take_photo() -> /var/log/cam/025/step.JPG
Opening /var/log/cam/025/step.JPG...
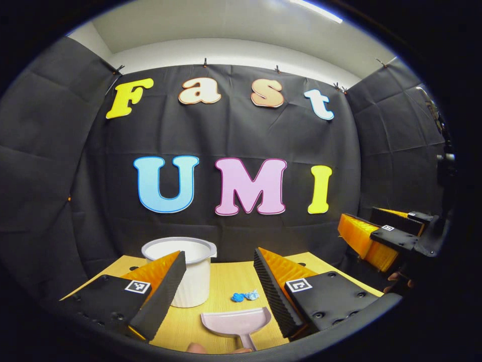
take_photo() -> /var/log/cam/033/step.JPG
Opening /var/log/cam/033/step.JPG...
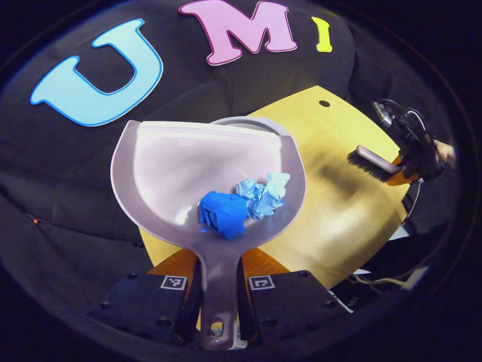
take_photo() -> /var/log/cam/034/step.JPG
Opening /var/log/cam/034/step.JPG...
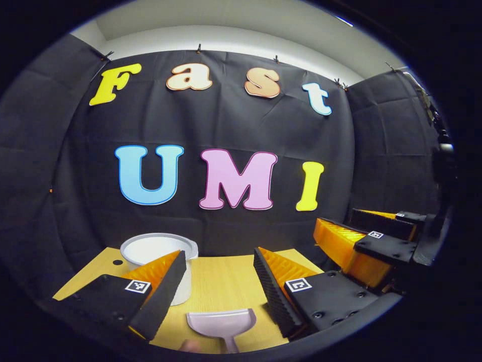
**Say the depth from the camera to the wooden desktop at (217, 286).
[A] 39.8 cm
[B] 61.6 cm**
[A] 39.8 cm

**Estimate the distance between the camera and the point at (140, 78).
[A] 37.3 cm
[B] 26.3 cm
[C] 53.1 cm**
[A] 37.3 cm

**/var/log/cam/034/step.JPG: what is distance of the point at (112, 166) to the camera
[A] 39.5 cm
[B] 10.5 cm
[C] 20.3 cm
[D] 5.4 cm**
[A] 39.5 cm

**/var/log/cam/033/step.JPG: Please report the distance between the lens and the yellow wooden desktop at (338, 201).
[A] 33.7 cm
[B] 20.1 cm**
[A] 33.7 cm

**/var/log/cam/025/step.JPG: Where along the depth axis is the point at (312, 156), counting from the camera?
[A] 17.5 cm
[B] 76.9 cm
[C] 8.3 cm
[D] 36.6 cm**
[B] 76.9 cm

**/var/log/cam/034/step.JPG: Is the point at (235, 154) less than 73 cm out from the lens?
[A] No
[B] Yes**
[B] Yes

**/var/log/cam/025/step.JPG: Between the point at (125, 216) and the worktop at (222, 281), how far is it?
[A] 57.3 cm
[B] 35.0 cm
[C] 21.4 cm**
[A] 57.3 cm

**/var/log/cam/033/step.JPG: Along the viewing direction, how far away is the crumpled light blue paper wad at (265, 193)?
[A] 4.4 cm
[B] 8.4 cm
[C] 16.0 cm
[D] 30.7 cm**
[C] 16.0 cm

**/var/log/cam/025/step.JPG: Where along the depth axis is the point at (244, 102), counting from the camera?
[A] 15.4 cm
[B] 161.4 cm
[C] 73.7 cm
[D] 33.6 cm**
[C] 73.7 cm

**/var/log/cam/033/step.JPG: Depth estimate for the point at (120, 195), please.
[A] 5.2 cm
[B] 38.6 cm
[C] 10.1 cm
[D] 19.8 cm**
[C] 10.1 cm

